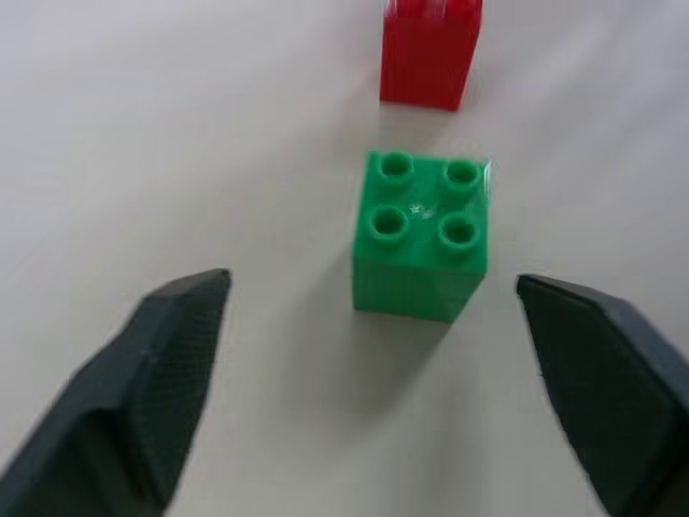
object length the green cube located at (422, 236): 4.7cm
required jaw opening for the green cube located at (422, 236): 3.2cm
further back: the green cube located at (422, 236) or the red cube located at (431, 52): The red cube
